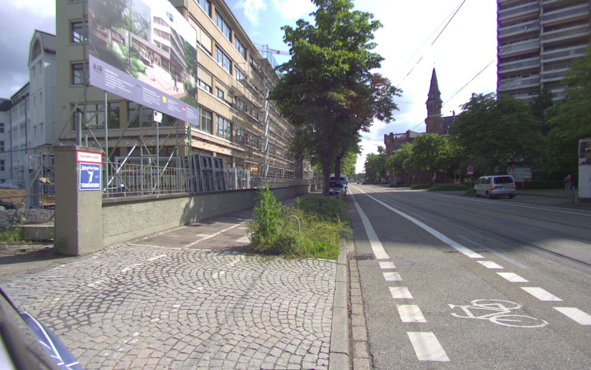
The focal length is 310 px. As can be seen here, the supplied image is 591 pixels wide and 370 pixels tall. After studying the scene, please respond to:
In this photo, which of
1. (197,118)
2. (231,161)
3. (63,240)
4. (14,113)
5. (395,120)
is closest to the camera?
(63,240)

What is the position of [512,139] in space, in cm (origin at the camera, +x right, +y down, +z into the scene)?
(2403, -467, 3327)

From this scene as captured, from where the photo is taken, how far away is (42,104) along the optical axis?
39.5 m

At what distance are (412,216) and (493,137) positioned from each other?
24.4 meters

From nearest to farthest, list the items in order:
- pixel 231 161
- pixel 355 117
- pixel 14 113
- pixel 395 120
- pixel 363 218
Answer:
pixel 363 218
pixel 355 117
pixel 395 120
pixel 231 161
pixel 14 113

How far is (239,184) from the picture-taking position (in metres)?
14.6

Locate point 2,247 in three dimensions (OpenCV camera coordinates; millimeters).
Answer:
(-5511, 1176, 5860)

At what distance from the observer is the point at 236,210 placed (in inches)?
542

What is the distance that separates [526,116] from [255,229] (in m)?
34.1

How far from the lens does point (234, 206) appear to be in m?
13.6

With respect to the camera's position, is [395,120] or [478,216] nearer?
[478,216]

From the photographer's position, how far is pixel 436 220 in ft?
35.3

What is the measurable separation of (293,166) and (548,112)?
51.6 m

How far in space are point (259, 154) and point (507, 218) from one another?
39224mm

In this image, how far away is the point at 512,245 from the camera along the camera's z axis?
6.43 metres

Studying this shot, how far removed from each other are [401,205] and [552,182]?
32172 mm

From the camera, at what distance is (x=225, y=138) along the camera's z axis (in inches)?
1537

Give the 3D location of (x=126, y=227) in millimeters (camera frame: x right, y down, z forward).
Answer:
(-3687, 954, 6907)

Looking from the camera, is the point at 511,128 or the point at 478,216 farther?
the point at 511,128

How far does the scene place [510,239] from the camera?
697 cm

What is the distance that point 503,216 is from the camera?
11852mm

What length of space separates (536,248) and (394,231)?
337 centimetres

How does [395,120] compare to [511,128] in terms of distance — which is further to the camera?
[511,128]
